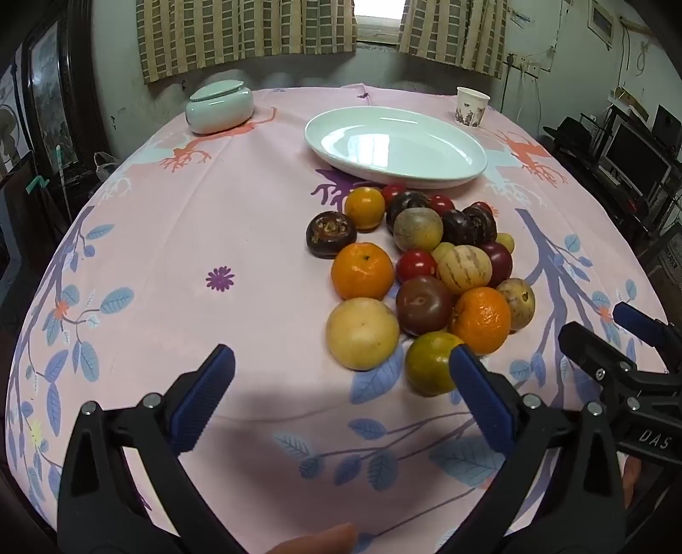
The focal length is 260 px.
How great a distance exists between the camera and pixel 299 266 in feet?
0.70

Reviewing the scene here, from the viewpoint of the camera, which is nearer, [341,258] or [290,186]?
[341,258]

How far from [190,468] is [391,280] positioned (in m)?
0.19

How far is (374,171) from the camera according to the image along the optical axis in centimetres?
24.7

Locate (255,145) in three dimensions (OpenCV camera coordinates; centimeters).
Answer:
(-12.7, -18.8, 34.5)

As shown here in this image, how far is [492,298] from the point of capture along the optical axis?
0.15 m

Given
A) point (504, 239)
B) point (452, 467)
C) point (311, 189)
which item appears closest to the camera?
point (452, 467)

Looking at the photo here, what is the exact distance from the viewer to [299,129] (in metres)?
0.39

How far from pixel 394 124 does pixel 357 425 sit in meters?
0.43

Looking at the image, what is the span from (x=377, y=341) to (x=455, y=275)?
0.231ft

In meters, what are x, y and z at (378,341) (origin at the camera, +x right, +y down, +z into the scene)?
(0.022, 0.041, 0.146)

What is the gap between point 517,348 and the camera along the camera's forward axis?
16.7cm

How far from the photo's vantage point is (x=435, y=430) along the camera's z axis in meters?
0.13

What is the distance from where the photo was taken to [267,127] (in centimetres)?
38.8

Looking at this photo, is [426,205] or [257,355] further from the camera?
[426,205]

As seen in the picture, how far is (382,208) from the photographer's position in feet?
0.75

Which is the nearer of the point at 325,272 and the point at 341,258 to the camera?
the point at 341,258

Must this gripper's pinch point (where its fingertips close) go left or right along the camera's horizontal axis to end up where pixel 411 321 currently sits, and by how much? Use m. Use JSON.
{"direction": "right", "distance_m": 0.044}

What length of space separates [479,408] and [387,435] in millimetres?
81

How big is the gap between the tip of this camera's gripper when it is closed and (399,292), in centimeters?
5.8

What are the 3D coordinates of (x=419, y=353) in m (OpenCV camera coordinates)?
(0.045, 0.047, 0.139)

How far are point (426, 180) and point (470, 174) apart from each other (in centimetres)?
6.0

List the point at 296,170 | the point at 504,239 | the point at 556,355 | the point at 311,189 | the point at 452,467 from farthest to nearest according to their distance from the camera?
the point at 296,170
the point at 311,189
the point at 504,239
the point at 556,355
the point at 452,467

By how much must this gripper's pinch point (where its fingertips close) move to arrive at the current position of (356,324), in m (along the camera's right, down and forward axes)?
(0.010, -0.004, 0.019)

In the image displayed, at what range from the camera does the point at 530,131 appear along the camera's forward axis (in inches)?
39.01

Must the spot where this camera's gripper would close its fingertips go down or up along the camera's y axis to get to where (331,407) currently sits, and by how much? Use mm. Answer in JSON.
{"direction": "down", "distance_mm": 48}

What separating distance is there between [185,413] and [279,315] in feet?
0.40
